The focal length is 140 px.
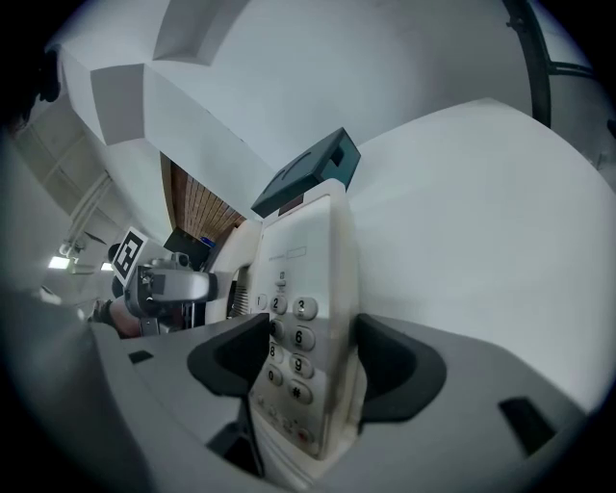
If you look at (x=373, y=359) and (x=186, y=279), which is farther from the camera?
(x=186, y=279)

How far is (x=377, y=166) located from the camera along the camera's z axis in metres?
0.201

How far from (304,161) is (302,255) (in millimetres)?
207

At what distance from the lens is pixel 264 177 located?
1.577ft

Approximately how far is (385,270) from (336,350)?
77 mm

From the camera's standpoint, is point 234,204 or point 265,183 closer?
point 265,183

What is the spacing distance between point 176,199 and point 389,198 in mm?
1920

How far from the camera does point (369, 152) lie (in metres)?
0.243

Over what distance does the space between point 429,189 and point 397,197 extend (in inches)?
1.44

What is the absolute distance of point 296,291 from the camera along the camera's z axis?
3.64 inches

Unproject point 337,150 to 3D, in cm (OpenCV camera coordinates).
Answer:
(4.4, -14.6, 20.4)

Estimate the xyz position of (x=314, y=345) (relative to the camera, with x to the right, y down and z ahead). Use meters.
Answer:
(0.003, 0.056, 0.071)

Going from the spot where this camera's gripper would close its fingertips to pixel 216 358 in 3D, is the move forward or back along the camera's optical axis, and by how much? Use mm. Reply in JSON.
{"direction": "back", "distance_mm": 65}

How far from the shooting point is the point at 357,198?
19.1cm

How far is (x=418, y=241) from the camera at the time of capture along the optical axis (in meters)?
0.107

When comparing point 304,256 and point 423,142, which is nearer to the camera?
point 304,256

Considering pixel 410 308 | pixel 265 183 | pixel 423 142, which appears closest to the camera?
pixel 410 308

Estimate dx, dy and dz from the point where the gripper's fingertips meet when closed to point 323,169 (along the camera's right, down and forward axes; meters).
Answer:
(0.027, -0.153, 0.077)

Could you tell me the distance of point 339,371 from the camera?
0.064 m

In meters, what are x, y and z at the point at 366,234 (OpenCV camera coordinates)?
(0.061, -0.010, 0.149)

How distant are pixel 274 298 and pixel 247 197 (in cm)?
60.1

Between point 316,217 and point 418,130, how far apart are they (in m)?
0.266

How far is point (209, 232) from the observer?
1.786 m

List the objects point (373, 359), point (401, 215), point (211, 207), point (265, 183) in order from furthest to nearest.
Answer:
point (211, 207)
point (265, 183)
point (401, 215)
point (373, 359)

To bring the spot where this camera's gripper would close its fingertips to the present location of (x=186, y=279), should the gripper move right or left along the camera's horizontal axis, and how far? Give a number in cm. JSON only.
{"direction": "left", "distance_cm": 8.9}

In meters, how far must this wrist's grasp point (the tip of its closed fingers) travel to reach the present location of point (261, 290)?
0.035

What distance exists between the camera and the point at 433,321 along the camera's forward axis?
0.234 feet
